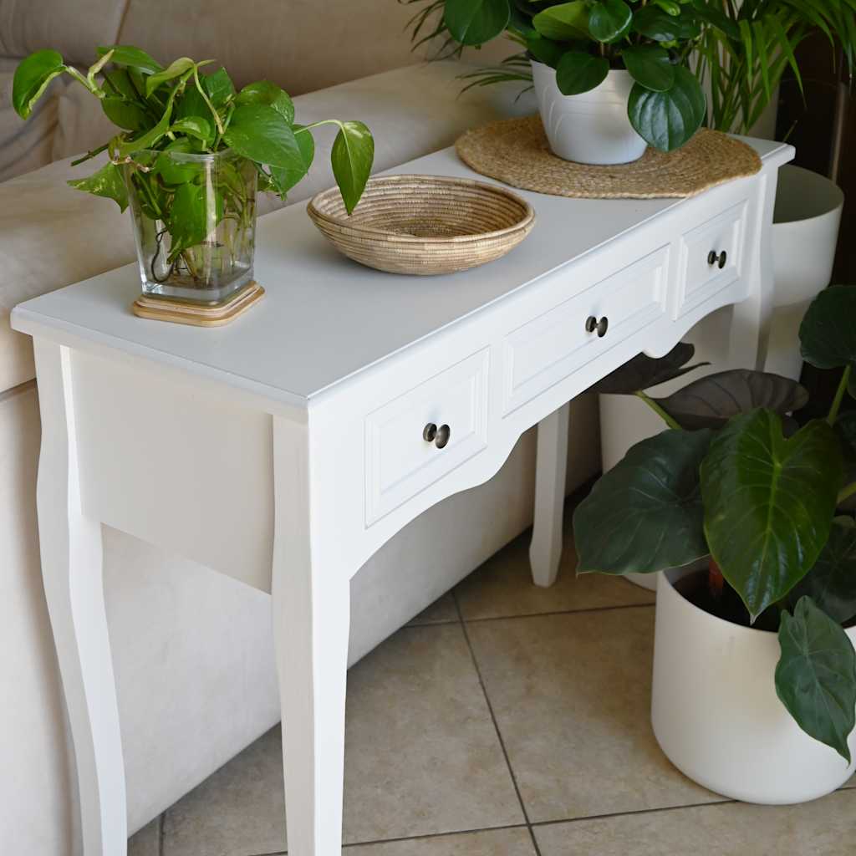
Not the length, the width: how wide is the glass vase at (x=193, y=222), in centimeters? I'd put it at 11.1 cm.
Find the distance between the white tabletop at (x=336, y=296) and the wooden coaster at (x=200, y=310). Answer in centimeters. It's about 14.4 cm.
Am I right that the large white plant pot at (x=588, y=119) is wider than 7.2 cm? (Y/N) Y
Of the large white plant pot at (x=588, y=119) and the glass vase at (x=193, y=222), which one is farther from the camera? I think the large white plant pot.
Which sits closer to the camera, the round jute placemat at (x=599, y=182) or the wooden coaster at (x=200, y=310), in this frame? The wooden coaster, I think.
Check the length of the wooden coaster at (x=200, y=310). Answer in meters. Around 0.118 m, longest side.
